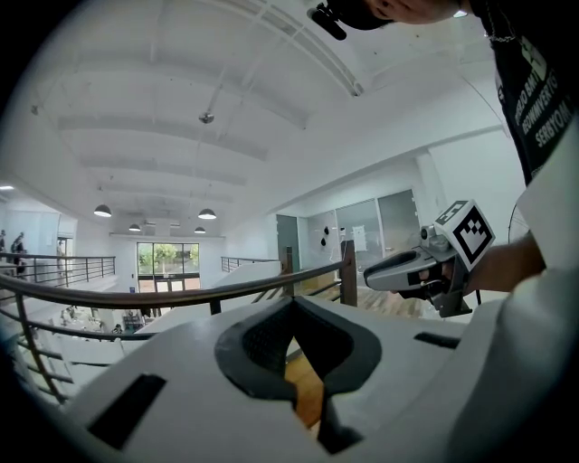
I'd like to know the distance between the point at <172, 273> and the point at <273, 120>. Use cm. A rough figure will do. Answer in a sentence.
It's about 751 centimetres.

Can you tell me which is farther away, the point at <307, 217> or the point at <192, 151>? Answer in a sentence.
The point at <307, 217> is further.

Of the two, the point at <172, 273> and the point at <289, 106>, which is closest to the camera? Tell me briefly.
The point at <289, 106>, I think.

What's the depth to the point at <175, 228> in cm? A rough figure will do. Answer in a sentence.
The camera is 520 centimetres from the point at <175, 228>.

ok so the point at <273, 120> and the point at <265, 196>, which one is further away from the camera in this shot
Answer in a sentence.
That would be the point at <265, 196>.

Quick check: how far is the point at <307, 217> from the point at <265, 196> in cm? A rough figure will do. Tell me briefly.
roughly 218 centimetres

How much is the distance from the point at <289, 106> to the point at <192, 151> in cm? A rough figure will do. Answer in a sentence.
That's roughly 270 centimetres.

